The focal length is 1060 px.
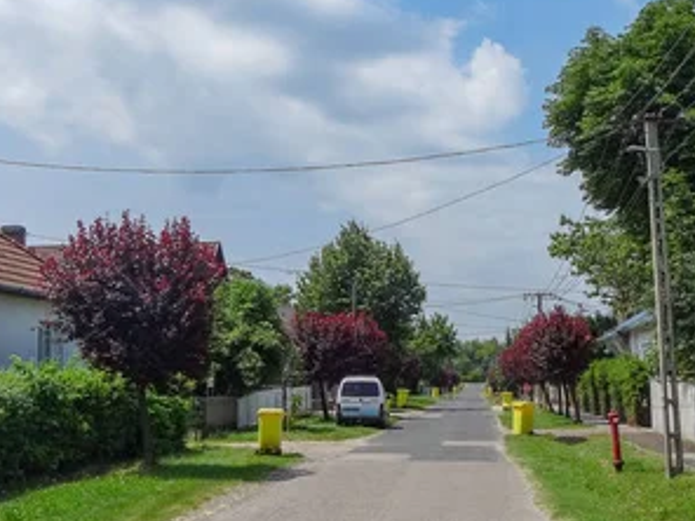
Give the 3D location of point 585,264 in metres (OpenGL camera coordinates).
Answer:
(12.43, -0.18, -54.27)

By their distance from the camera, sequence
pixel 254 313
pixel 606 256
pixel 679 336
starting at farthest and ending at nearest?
1. pixel 606 256
2. pixel 254 313
3. pixel 679 336

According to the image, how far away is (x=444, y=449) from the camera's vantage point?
26688 mm

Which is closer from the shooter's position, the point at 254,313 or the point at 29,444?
the point at 29,444

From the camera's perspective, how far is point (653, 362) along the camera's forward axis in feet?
96.8

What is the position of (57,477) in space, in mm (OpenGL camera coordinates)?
(-4793, -3627, -18186)

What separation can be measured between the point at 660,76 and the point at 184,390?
50.3 feet

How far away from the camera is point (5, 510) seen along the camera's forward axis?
13504 millimetres

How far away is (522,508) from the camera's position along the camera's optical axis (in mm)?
14419

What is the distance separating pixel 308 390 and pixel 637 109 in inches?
1205

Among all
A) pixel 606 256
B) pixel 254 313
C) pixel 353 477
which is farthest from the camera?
pixel 606 256

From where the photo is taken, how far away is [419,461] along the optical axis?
2273cm

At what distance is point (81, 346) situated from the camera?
62.9ft

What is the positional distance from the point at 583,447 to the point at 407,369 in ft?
156

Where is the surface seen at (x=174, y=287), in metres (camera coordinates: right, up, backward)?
(-3.00, -0.48, -19.00)

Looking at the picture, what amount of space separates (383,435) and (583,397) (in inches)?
959

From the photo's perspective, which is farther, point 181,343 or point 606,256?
point 606,256

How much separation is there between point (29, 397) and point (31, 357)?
6.65 meters

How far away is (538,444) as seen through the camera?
93.4 ft

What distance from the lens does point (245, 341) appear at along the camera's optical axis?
36.3 meters

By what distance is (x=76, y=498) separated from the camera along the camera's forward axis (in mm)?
14721

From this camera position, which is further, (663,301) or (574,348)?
(574,348)

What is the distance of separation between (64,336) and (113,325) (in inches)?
48.1
